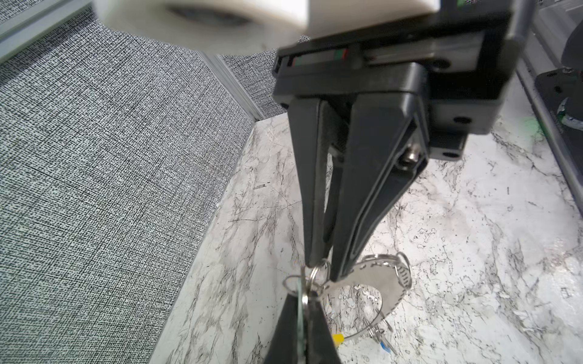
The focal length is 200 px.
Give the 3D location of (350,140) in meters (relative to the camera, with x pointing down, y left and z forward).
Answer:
(-0.018, -0.021, 0.084)

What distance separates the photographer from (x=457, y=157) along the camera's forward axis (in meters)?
0.109

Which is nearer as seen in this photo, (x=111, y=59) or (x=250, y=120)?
(x=111, y=59)

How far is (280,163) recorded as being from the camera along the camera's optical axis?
581 mm

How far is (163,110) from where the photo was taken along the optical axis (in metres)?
0.560

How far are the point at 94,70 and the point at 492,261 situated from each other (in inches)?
31.12

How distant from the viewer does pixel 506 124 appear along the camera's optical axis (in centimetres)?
33.8

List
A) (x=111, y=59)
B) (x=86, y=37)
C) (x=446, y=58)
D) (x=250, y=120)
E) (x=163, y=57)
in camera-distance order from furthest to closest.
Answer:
(x=250, y=120) → (x=163, y=57) → (x=111, y=59) → (x=86, y=37) → (x=446, y=58)

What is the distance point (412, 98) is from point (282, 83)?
62mm

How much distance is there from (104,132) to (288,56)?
1.822ft

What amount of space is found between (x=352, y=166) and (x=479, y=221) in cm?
31.3

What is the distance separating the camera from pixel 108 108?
1.515 ft

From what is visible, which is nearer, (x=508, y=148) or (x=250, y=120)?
(x=508, y=148)

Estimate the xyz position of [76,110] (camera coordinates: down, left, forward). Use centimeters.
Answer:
(-14.7, 45.9, 41.8)

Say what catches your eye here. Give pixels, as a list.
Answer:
- thin hoop wire (363, 332)
- flat shiny metal tag (378, 284)
- small split ring (317, 269)
- yellow sleeve (338, 338)

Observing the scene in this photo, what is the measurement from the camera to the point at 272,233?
1.518 feet

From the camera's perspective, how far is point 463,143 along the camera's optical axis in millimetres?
101

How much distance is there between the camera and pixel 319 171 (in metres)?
0.098
